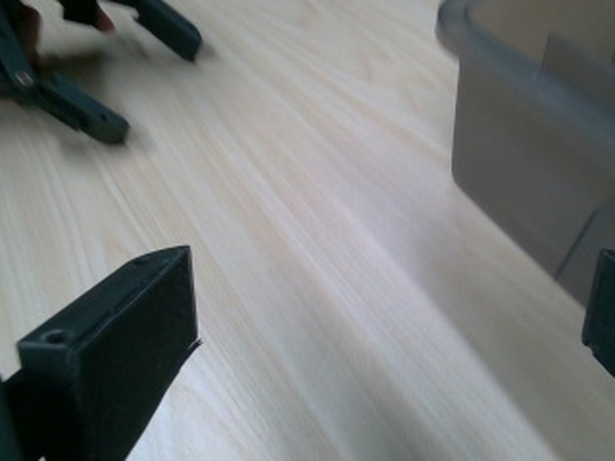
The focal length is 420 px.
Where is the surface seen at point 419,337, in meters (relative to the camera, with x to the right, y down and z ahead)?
(0.042, 0.040, 0.154)

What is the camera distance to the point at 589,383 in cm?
13.4

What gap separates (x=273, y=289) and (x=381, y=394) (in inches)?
2.39

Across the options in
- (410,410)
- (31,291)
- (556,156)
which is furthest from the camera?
(31,291)

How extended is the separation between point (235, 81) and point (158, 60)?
0.067 meters

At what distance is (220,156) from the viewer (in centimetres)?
22.8

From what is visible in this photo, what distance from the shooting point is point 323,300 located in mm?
169

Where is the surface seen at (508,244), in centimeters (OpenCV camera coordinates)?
(8.4, 0.6, 16.7)

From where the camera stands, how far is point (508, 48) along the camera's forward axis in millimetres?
115

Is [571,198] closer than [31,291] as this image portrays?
Yes

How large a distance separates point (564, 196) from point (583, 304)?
0.049 metres

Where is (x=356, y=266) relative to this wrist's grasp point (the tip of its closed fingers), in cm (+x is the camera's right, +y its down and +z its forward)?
(0.1, 0.9, 6.5)

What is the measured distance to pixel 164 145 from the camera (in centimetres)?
24.2

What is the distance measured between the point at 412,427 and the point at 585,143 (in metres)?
0.102

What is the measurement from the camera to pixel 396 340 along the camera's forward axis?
15.5cm

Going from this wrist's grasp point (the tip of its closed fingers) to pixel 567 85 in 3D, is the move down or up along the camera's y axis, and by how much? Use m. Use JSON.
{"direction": "up", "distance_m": 0.045}

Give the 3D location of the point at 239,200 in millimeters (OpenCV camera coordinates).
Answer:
(-33, -15, 208)

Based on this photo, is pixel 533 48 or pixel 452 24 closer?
pixel 452 24

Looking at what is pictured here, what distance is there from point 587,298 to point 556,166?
0.056 metres

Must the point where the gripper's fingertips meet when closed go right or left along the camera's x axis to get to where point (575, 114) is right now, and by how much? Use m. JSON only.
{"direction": "right", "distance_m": 0.047}

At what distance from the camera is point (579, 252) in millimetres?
131

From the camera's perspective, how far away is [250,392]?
6.08 inches

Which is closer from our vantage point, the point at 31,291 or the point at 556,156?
the point at 556,156

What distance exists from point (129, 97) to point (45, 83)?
0.059 metres

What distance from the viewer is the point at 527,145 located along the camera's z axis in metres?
0.128

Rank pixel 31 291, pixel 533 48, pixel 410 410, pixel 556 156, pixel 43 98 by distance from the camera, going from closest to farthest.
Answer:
pixel 556 156 < pixel 410 410 < pixel 533 48 < pixel 31 291 < pixel 43 98

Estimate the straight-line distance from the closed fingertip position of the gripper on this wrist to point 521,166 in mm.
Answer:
65
